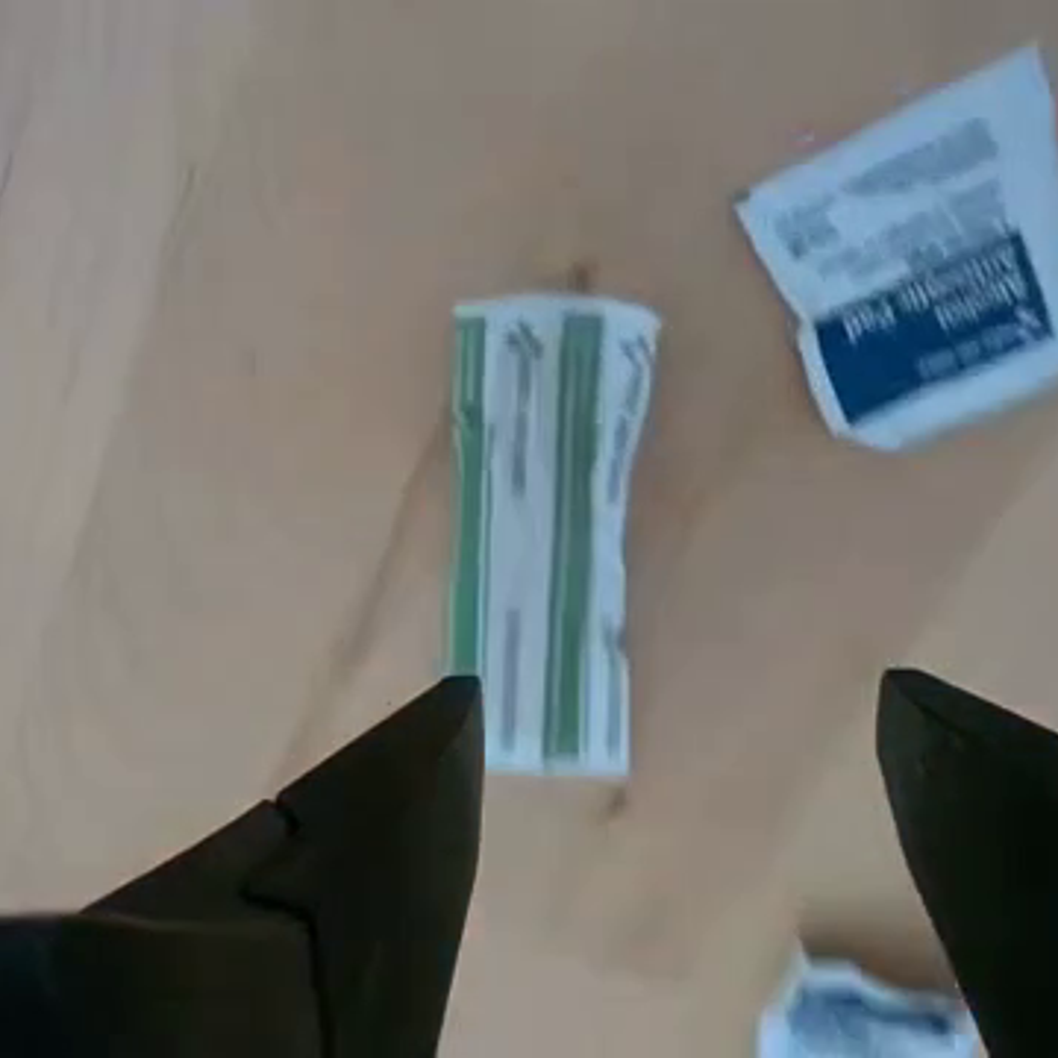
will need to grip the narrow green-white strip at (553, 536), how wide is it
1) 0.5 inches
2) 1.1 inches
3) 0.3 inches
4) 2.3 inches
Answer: 2
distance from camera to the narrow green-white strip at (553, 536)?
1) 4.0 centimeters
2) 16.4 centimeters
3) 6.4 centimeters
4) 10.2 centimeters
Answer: 2
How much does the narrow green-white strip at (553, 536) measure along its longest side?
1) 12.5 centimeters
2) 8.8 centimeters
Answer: 2
